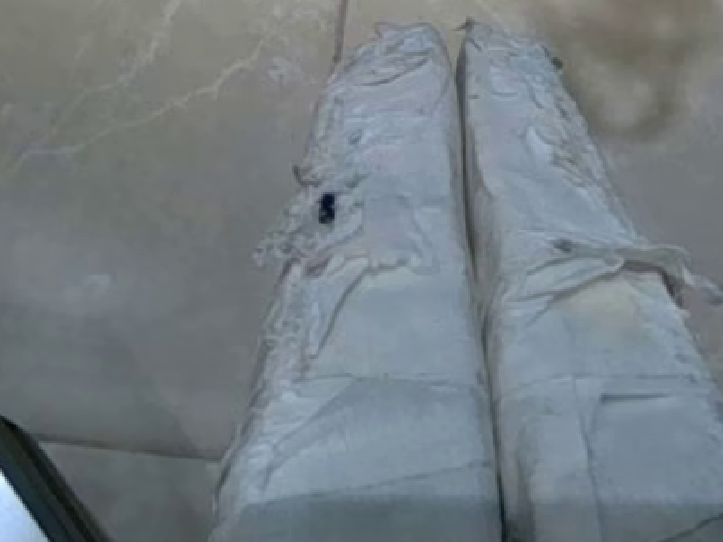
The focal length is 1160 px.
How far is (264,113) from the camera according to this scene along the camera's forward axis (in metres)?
0.735

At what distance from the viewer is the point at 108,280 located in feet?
2.367

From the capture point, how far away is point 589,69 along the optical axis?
2.399ft

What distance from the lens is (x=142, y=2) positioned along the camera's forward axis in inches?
29.77

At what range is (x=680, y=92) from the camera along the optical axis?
72.1 centimetres

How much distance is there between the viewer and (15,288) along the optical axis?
28.60 inches

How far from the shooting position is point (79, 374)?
712mm
